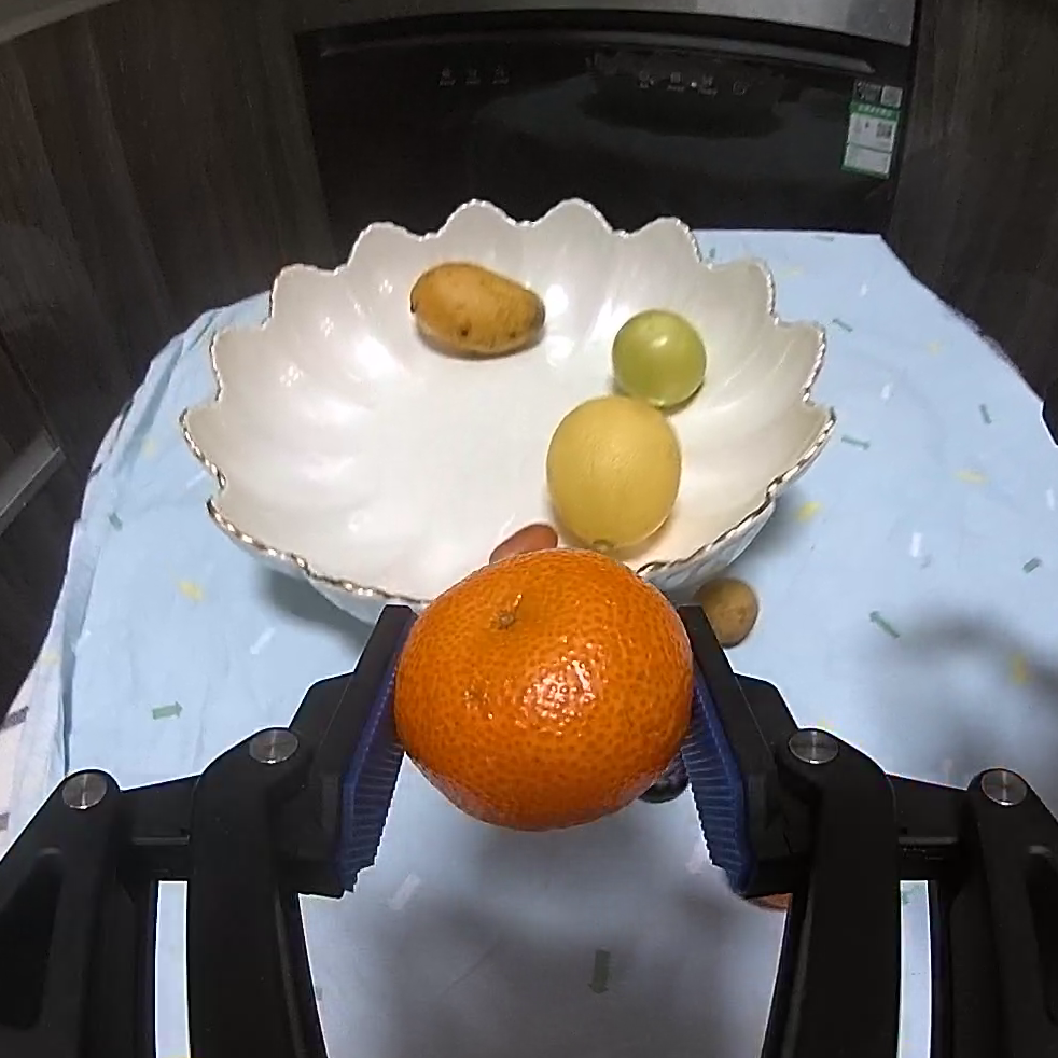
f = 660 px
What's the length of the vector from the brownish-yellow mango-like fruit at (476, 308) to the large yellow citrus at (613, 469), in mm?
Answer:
~149 millimetres
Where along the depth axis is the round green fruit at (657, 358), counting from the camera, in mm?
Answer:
Close to 310 millimetres.
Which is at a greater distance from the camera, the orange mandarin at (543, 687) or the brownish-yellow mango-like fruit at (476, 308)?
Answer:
The brownish-yellow mango-like fruit is deeper.
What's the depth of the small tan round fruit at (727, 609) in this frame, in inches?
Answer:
It's about 9.1 inches away.
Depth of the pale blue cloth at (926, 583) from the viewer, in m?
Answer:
0.249 metres.
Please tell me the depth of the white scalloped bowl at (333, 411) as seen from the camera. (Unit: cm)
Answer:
Depth: 33.0 centimetres.
